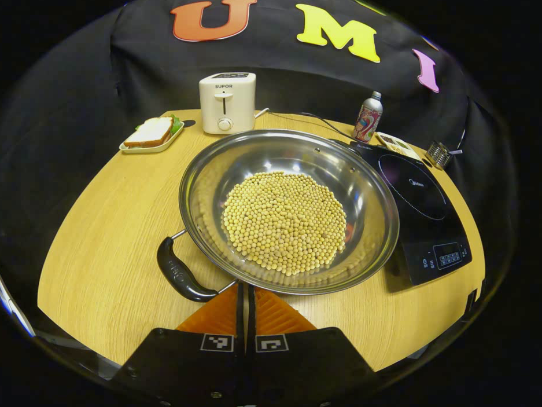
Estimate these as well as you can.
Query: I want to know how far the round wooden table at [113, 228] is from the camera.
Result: ~7.5 in
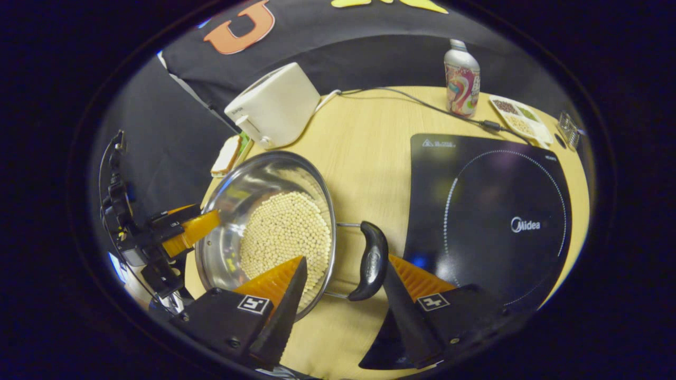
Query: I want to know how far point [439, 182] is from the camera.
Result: ~6.5 in
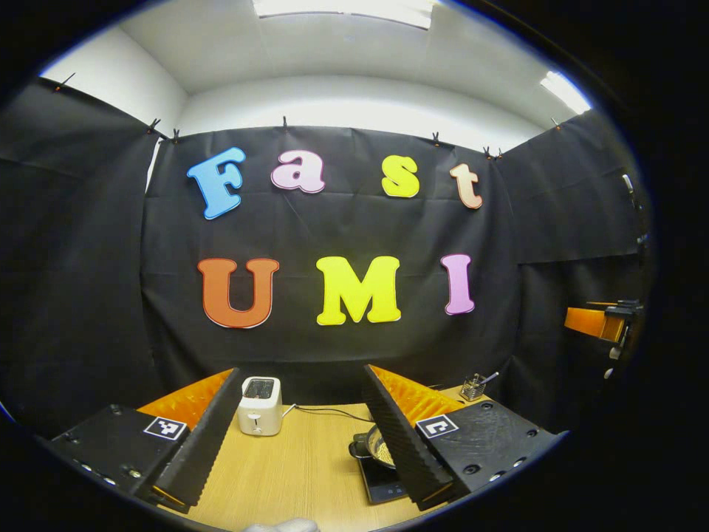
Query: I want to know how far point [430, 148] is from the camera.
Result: ~42.0 in
